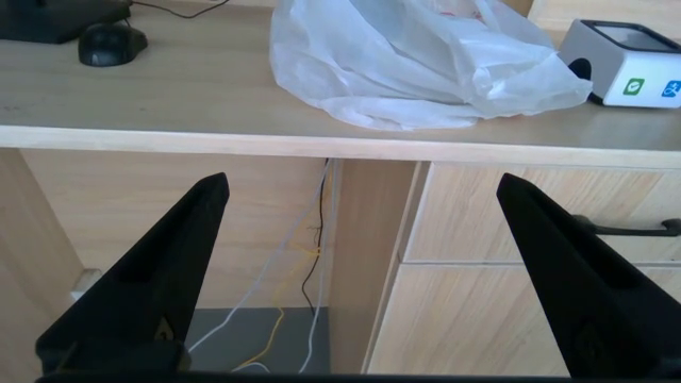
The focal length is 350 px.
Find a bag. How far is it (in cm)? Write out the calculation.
Location: (405, 64)
Opposite edges: (270, 64), (564, 64)
Span in pixels = 564 − 270 = 294 px
Real span ≈ 24.5 cm
Depth = focal length × real span ÷ span in pixels = 350 × 24.5 ÷ 294 = 29.2 cm
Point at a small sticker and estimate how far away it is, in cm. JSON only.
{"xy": [634, 85], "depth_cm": 35.5}
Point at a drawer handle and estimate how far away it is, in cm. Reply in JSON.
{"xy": [665, 230], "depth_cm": 35.6}
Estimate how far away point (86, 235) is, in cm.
93.2
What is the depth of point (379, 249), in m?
0.45
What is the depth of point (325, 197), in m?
0.86
